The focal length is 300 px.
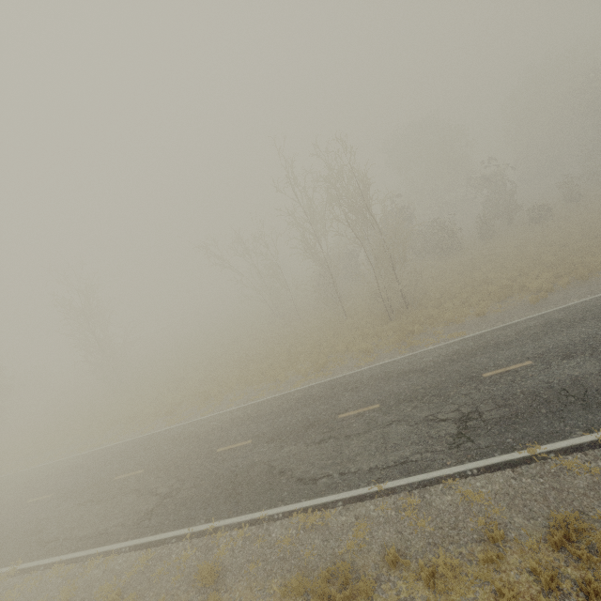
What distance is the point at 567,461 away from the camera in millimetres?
7680

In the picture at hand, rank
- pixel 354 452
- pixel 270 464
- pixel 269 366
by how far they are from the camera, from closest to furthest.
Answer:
pixel 354 452 → pixel 270 464 → pixel 269 366

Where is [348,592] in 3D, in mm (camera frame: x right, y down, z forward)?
(1075, 6481, 6680)

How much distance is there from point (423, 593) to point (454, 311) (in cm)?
1470

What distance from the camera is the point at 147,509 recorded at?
11836 mm

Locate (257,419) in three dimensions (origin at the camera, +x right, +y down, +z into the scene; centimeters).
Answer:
(-213, 591, 1495)

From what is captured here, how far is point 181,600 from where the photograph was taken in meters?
8.18

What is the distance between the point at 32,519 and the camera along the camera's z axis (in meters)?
14.2

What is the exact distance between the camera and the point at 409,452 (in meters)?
9.60

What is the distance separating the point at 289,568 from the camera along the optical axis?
25.8ft

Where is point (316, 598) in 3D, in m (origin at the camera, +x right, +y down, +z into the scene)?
(0.37, 6.79, 6.84)

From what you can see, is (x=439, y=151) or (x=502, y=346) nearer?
(x=502, y=346)

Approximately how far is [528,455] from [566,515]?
2068 millimetres

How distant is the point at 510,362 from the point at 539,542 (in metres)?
6.71

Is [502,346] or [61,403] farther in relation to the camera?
[61,403]

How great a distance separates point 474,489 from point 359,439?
12.8ft

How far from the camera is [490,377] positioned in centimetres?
1131

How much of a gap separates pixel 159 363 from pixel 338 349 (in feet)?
80.7

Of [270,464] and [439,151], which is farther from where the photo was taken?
[439,151]

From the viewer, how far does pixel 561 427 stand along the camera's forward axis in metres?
8.43

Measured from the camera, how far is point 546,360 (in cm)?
1102

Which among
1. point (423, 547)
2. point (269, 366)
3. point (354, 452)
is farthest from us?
point (269, 366)

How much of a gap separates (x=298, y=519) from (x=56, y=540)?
1081 centimetres
